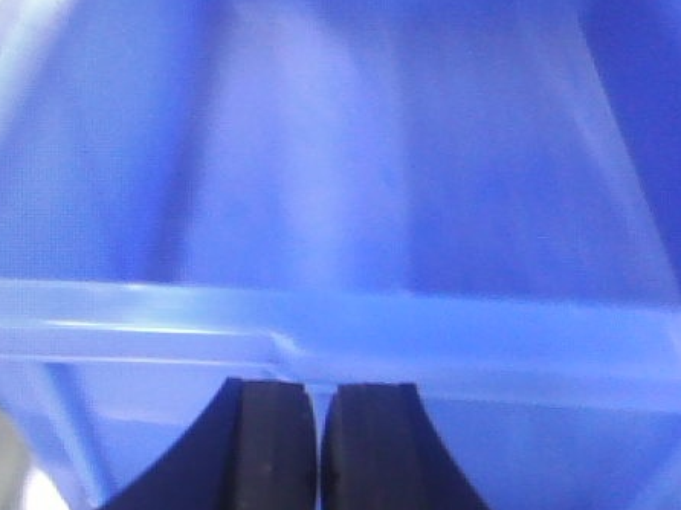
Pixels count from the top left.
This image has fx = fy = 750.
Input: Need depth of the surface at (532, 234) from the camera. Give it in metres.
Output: roughly 0.469 m
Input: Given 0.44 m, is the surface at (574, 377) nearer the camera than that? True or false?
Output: true
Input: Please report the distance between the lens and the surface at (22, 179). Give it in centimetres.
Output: roughly 26.7 cm
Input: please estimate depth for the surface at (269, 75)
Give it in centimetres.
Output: roughly 56.5 cm
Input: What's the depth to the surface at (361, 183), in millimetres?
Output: roughly 490 mm
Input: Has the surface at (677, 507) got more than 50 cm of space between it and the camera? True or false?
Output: false
